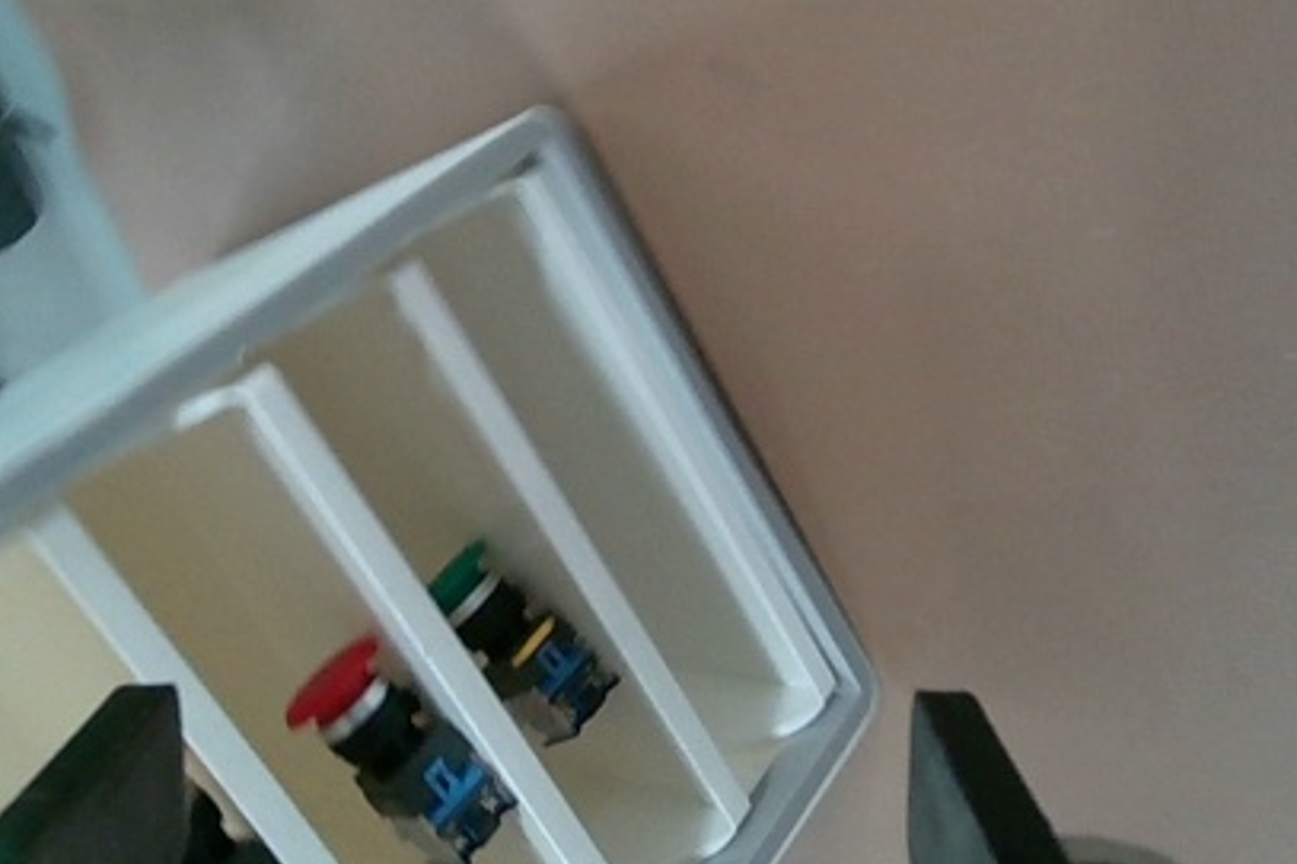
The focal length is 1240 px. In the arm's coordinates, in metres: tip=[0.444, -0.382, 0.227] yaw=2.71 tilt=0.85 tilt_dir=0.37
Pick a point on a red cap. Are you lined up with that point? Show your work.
Red cap: at (342, 677)
Going straight down, the gripper lands at: (1152, 77)
Offset right in the picture: about -0.163 m
Offset up in the picture: about -0.199 m
Picture right, in the arm's axes = (cos(yaw), sin(yaw)) = (cos(2.71), sin(2.71)) = (-0.908, 0.418)
Picture up, in the arm's axes = (-sin(yaw), cos(yaw)) = (-0.418, -0.908)
Move = offset right * picture right + offset up * picture up = -0.163 * (-0.908, 0.418) + (-0.199) * (-0.418, -0.908) = (0.231, 0.113) m
Target = tip + move = (0.444, -0.382) + (0.231, 0.113) = (0.675, -0.269) m
Distance to move = sqrt(0.231^2 + 0.113^2) = 0.257 m
Lined up (within 0.02 m)? 0.257 >= 0.02, so no
